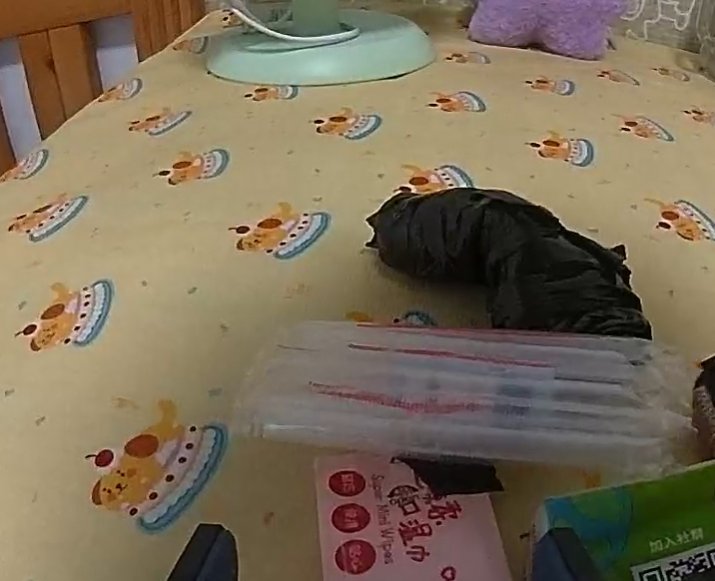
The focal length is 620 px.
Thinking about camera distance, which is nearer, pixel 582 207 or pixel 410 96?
pixel 582 207

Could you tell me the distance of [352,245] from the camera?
0.763 ft

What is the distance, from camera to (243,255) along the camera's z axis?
9.01 inches

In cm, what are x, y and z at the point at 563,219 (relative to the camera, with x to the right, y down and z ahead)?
(8.7, -3.2, 25.1)

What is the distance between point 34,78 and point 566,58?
1.910 feet

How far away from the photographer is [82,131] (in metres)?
0.347

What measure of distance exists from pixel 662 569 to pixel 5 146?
0.845 m

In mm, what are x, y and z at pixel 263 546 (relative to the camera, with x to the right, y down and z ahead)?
(-22, 59, 133)

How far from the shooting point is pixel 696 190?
28.1 cm

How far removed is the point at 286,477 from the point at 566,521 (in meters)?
0.070

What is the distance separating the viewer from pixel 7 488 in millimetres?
144

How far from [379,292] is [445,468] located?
0.080 meters

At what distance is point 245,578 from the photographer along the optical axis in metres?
0.126

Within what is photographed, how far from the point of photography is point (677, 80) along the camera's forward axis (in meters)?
0.453

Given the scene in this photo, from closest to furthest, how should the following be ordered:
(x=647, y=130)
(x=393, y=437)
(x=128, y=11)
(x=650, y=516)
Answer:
(x=650, y=516), (x=393, y=437), (x=647, y=130), (x=128, y=11)

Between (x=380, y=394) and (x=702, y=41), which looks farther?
(x=702, y=41)

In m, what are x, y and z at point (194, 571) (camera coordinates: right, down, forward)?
(-0.025, 0.041, 0.082)

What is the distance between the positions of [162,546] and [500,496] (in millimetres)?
83

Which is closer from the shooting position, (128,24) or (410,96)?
(410,96)

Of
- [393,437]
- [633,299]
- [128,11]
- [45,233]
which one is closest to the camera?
[393,437]

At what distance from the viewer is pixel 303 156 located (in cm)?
29.9

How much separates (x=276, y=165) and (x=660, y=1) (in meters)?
0.478

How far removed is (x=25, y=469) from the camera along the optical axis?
150mm
